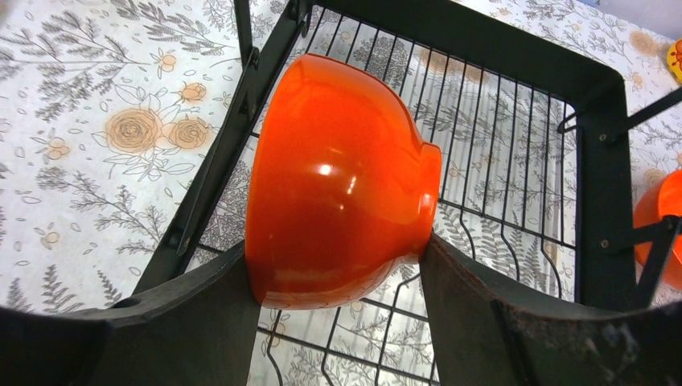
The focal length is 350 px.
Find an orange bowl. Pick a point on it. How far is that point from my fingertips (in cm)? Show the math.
Where the fingertips would meet: at (342, 239), depth ≈ 14.9 cm
Orange bowl: at (347, 173), depth ≈ 10.6 cm
Forward = object depth - fingertip depth = 10.6 - 14.9 = -4.3 cm
Right of the fingertips ≈ 0.2 cm
Down from the fingertips ≈ -2.6 cm
Straight-line distance = √(forward² + right² + down²) = √((-4.3)² + 0.2² + (-2.6)²) = 5.0 cm
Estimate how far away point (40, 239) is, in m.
0.229
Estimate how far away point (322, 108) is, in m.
0.110
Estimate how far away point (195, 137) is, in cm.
27.5
